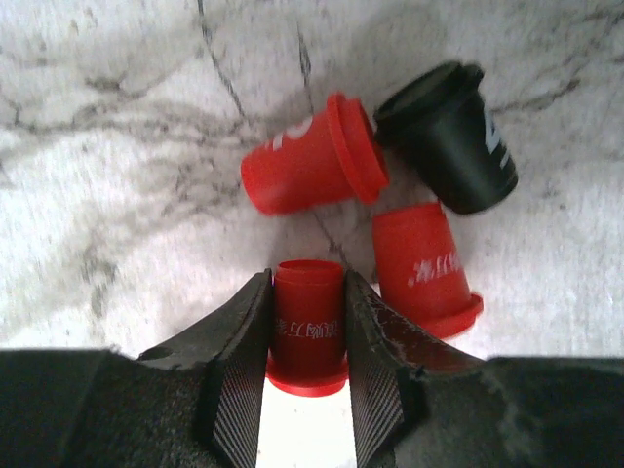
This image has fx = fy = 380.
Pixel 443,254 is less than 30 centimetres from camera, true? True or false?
True.

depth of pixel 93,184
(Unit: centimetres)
15.7

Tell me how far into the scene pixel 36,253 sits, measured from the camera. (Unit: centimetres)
16.7

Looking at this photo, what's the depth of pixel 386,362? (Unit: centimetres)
6.6

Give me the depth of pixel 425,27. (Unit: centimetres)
12.9

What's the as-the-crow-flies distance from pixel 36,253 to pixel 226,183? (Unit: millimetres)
94

